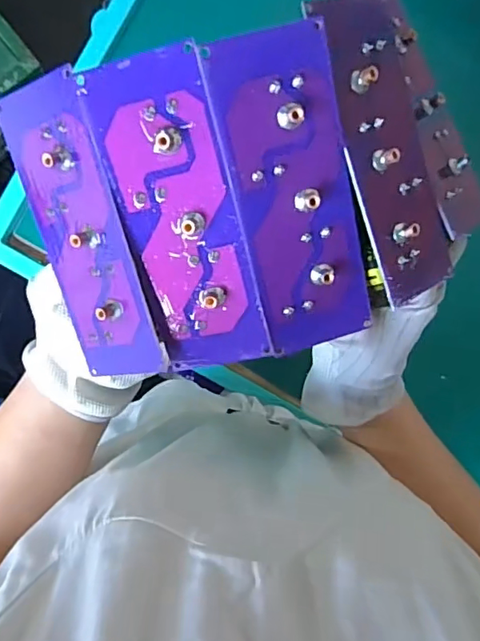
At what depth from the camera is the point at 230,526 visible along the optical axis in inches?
8.89

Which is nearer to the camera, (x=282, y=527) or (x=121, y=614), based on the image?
(x=121, y=614)

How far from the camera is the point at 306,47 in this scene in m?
0.232

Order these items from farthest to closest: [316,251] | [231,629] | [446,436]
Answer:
[446,436] → [316,251] → [231,629]

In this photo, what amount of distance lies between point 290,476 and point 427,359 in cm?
78.8

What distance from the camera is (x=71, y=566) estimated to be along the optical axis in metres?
0.215

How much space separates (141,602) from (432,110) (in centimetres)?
28.6

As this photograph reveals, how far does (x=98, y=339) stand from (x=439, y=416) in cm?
83.4

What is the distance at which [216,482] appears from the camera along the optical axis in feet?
0.848

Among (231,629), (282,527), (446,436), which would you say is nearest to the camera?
(231,629)

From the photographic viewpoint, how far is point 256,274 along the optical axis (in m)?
0.253

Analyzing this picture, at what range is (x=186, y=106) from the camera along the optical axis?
0.766 ft

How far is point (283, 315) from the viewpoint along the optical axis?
0.853 ft

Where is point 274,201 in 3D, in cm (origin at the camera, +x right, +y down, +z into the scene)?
(1.6, -5.3, 24.6)

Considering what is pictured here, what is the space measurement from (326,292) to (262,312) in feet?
0.111

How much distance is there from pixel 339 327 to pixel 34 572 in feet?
0.582

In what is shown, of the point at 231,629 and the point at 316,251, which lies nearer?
the point at 231,629

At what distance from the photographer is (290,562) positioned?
0.214 meters

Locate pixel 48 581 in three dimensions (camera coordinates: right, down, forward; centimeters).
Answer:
(-7.8, 10.6, 21.0)

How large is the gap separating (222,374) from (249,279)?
32.3cm

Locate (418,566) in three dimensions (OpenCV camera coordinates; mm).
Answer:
(80, 110, 221)

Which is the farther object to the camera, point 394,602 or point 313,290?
point 313,290

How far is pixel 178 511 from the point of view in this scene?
0.230 m
